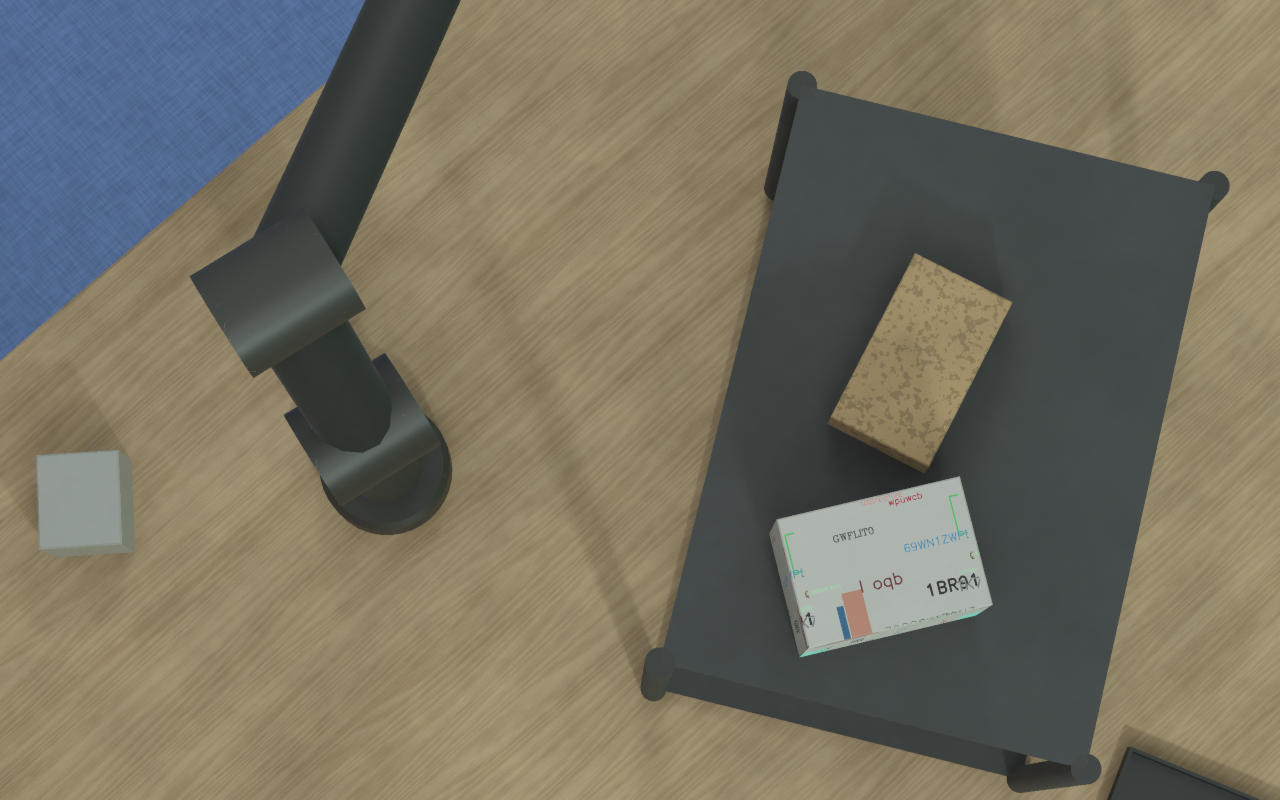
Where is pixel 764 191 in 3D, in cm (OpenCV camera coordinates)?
(8.3, -13.9, 184.2)

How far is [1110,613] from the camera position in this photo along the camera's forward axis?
5.069ft

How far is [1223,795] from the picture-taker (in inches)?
70.01

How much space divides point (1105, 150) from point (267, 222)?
0.645 m

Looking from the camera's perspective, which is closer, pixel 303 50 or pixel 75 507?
pixel 75 507

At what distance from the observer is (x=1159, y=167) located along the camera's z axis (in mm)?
1847

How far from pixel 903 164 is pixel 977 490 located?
19.2 centimetres

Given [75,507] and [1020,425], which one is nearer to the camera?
[1020,425]

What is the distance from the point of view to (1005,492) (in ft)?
5.103

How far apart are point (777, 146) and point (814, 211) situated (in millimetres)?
143

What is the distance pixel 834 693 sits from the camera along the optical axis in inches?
60.50

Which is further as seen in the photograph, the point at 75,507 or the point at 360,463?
the point at 75,507

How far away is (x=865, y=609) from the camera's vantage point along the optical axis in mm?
1471

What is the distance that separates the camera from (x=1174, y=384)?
1.823 meters

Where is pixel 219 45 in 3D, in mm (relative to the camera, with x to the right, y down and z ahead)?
(-401, -338, 2643)

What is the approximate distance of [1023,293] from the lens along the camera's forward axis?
1.573 m

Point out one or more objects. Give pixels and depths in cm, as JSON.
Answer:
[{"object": "block", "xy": [85, 503], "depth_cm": 175.4}]

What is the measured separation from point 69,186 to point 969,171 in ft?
4.159
